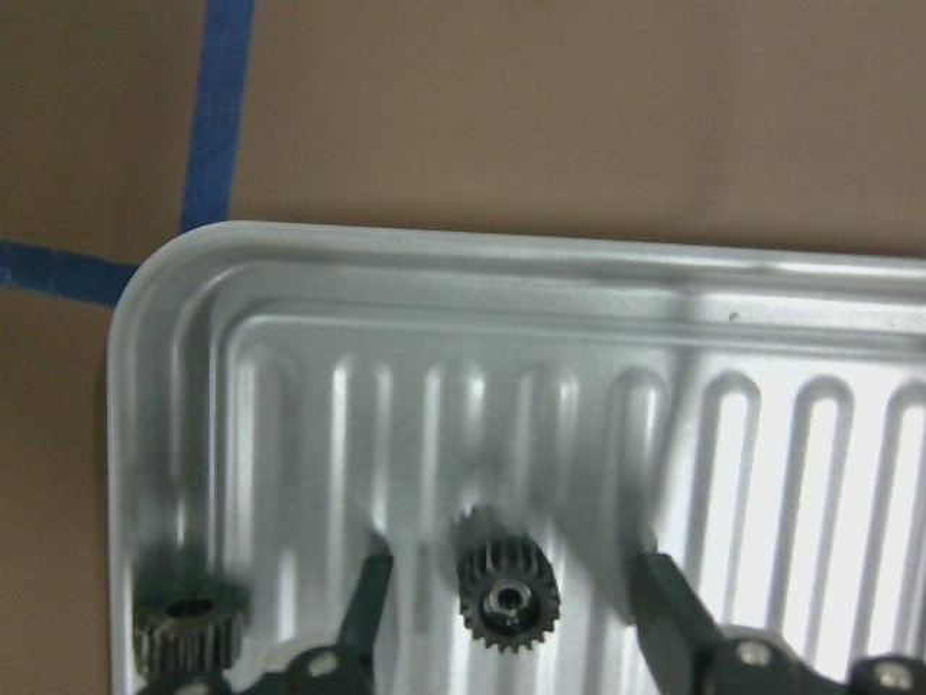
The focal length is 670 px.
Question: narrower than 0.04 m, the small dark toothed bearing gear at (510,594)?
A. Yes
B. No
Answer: A

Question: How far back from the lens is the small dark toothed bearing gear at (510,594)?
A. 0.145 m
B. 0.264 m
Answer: A

